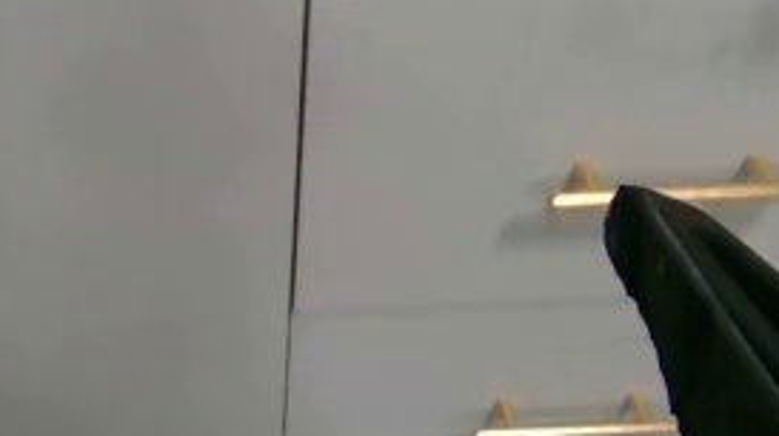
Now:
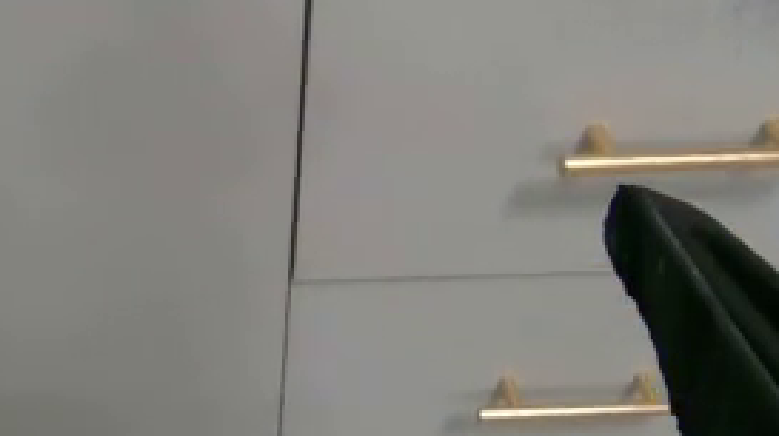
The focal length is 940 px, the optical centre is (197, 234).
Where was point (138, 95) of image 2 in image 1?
[142, 140]
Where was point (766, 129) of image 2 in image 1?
[747, 165]
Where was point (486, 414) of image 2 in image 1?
[483, 435]
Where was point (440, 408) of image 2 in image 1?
[440, 428]
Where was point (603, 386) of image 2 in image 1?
[596, 406]
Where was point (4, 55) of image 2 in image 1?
[13, 105]
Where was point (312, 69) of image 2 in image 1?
[309, 114]
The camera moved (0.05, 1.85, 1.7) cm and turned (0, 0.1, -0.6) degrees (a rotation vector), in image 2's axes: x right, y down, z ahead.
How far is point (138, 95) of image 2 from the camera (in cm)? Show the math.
Match in image 1: (142, 140)
Lens distortion: small
With the camera's turn undone = (142, 140) rotated by (0, -0.1, 0.6) degrees = (141, 139)
Parallax in y = 139 - 95 = 44 px
Pixels from centre = 139 - 234 = -95 px
Depth = (focal length × move down - pixels from centre × move ahead) / parallax = (940 × 1.85 - (-95) × 1.7) / 44 = (1739 - (-161.5)) / 44 = 1900.5 / 44 = 43.2 cm
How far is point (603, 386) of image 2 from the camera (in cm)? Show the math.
Match in image 1: (596, 406)
Lens distortion: small
With the camera's turn undone = (596, 406) rotated by (0, -0.1, 0.6) degrees = (592, 410)
Parallax in y = 410 - 386 = 24 px
Pixels from centre = 410 - 234 = 176 px
Depth = (focal length × move down - pixels from centre × move ahead) / parallax = (940 × 1.85 - 176 × 1.7) / 24 = (1739 - 299.2) / 24 = 1439.8 / 24 = 60.0 cm
